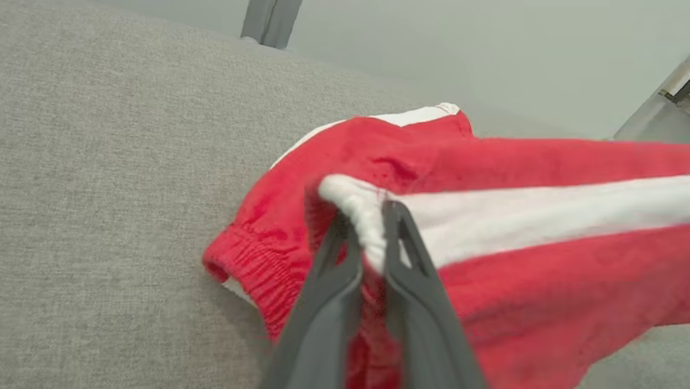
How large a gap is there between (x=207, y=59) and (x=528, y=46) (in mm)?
720

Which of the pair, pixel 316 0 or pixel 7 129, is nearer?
pixel 7 129

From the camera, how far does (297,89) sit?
33.7cm

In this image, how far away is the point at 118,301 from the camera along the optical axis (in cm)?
16.4

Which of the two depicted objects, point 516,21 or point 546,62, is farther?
point 546,62

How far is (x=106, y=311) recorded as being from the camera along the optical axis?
0.525 ft

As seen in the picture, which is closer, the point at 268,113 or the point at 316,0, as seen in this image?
the point at 268,113

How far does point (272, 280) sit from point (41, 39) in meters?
0.229

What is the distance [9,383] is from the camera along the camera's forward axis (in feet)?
0.439

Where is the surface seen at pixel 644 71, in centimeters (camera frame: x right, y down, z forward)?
(71.9, -29.5, 96.7)

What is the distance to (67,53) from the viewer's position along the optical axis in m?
0.258

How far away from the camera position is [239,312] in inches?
7.10

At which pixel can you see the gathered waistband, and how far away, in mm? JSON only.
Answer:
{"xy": [244, 274], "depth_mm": 166}

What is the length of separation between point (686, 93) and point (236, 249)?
192.70 inches

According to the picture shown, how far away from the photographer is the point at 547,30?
0.809 m

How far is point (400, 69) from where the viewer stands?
782mm

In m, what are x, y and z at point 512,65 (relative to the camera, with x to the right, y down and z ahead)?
(0.345, -0.265, 0.847)

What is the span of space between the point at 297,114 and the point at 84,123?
0.135m
